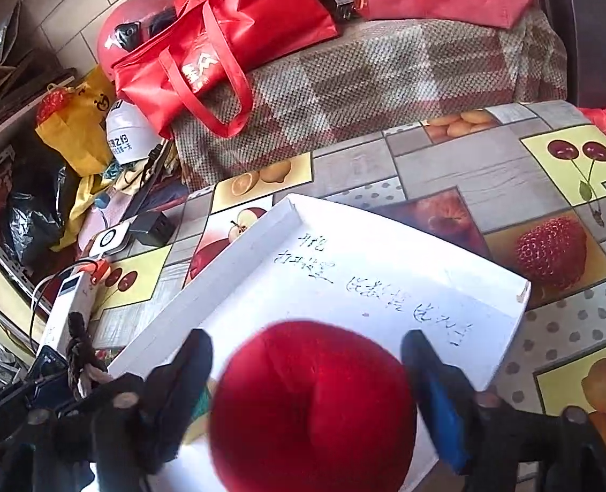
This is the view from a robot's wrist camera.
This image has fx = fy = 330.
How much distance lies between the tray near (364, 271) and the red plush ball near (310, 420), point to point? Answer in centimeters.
20.2 cm
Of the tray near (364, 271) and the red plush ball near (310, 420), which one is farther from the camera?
The tray
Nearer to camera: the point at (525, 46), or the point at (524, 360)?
The point at (524, 360)
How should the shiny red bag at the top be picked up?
Lift it by its handles
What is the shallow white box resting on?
A table with a fruit-patterned cover
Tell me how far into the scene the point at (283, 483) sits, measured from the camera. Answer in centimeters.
7.2 cm
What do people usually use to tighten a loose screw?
A screwdriver
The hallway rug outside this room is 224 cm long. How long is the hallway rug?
The hallway rug is 224 cm long.
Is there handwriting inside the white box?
Yes, there is dark handwriting inside the white box.
